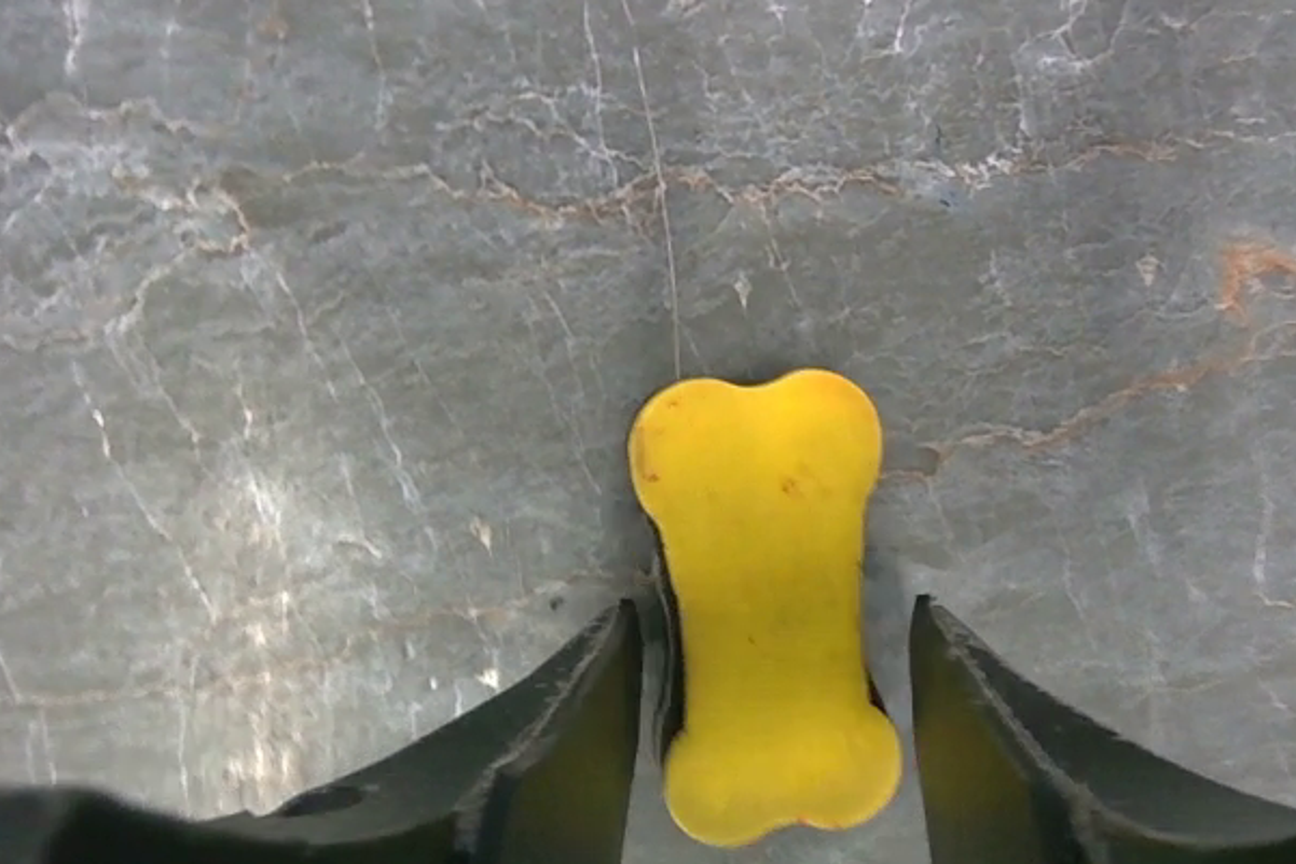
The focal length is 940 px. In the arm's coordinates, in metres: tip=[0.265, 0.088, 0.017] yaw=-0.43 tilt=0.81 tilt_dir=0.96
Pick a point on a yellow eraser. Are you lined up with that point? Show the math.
Yellow eraser: pixel (749, 453)
Going straight down, the gripper lands at: (776, 625)
Error right in the picture ≈ -0.006 m
Error up in the picture ≈ 0.028 m
Picture right, in the arm's axes = (cos(yaw), sin(yaw)) = (cos(-0.43), sin(-0.43)) = (0.909, -0.417)
Picture up, in the arm's axes = (-sin(yaw), cos(yaw)) = (0.417, 0.909)
Move = error right × picture right + error up × picture up = -0.006 × (0.909, -0.417) + 0.028 × (0.417, 0.909) = (0.006, 0.028) m
Target = tip + move = (0.265, 0.088) + (0.006, 0.028) = (0.271, 0.116) m
Length of the move = √(0.006² + 0.028²) = 0.029 m
Lined up (within 0.02 m)? 0.029 ≥ 0.02, so no
